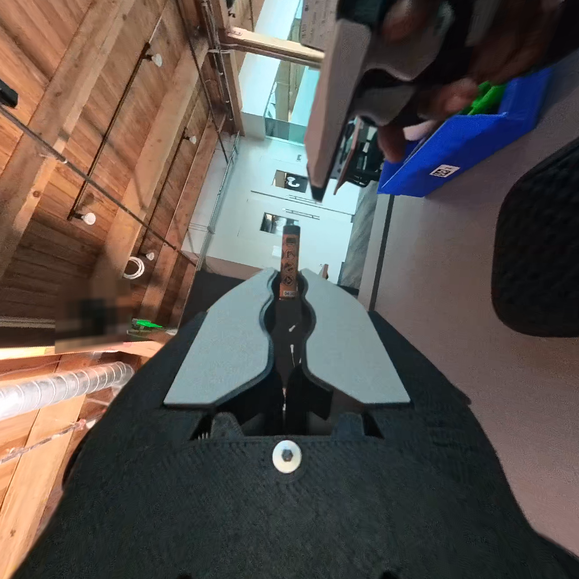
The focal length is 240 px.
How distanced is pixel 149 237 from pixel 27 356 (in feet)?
9.138

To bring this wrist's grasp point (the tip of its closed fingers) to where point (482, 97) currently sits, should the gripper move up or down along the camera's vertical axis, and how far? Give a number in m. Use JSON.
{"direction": "up", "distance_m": 0.251}

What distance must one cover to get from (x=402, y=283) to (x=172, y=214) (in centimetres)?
491.4

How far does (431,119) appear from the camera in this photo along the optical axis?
0.439 ft

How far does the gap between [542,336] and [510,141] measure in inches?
10.37

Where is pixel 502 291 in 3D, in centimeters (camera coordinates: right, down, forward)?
(22.5, 0.2, 25.7)

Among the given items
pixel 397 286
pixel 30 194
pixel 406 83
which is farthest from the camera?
pixel 30 194

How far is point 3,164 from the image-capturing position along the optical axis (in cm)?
196.8

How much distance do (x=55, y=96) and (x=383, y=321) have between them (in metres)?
3.366

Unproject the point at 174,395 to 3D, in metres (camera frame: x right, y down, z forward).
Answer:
(-0.031, 0.028, 0.065)

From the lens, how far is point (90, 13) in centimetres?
229.9

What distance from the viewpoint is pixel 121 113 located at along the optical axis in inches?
115.97

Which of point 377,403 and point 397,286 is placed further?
point 397,286

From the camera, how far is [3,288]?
2.168 metres

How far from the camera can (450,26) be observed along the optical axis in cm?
9.8

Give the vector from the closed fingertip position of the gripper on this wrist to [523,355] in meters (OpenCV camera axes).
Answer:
(0.230, 0.075, 0.094)

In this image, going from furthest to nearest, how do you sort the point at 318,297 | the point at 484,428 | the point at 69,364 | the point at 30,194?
the point at 69,364 > the point at 30,194 > the point at 484,428 > the point at 318,297

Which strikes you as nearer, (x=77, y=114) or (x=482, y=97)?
(x=482, y=97)

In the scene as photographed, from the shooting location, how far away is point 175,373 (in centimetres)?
7.1

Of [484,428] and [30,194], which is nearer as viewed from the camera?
[484,428]

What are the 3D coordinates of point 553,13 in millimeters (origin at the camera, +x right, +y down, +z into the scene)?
(112, -117, 103)

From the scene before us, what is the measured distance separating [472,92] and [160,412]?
0.581 feet

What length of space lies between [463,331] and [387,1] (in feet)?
1.138

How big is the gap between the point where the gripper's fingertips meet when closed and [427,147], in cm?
35.4

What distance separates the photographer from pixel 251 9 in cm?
466.8

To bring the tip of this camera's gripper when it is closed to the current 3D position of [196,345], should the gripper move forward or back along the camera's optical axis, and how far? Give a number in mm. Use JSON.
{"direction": "back", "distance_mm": 63}

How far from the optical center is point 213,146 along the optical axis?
16.154ft
